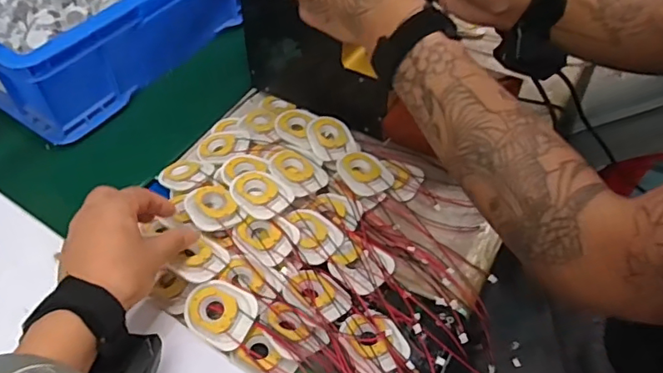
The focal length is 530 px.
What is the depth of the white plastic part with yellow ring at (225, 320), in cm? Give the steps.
Opposite edges: (188, 295), (250, 329)
Real size ≈ 5.8 cm
Apparent size = sqrt((250 - 188)^2 + (329 - 295)^2) = 71 px
Depth = focal length * real size / apparent size = 530 * 5.8 / 71 = 43.3 cm
